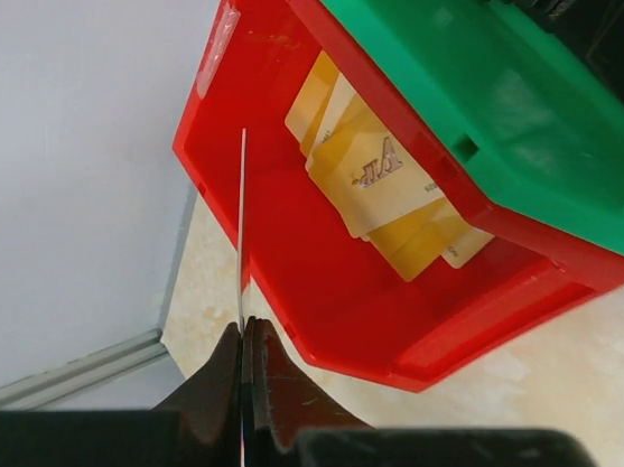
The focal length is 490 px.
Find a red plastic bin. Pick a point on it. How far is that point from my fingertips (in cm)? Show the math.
Where the fingertips would meet: pixel (252, 331), depth ≈ 14.9 cm
Red plastic bin: pixel (391, 330), depth ≈ 24.2 cm
Forward = object depth - fingertip depth = 24.2 - 14.9 = 9.3 cm
Right of the fingertips ≈ 7.0 cm
Down from the fingertips ≈ 1.2 cm
Distance = √(forward² + right² + down²) = √(9.3² + 7.0² + 1.2²) = 11.7 cm
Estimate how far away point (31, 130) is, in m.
0.31
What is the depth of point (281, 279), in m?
0.24
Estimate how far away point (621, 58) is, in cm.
15.8
